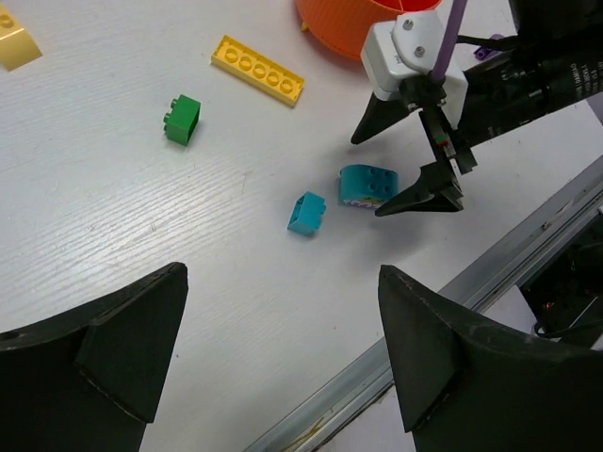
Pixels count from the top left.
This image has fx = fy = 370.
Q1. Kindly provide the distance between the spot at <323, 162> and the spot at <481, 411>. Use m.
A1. 0.345

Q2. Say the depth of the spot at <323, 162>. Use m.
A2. 0.395

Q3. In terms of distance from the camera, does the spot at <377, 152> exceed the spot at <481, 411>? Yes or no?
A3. Yes

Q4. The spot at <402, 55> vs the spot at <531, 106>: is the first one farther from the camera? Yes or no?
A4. No

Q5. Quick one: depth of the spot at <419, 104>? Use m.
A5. 0.229

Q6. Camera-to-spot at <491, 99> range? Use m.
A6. 0.261

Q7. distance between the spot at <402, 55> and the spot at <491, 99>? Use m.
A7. 0.093

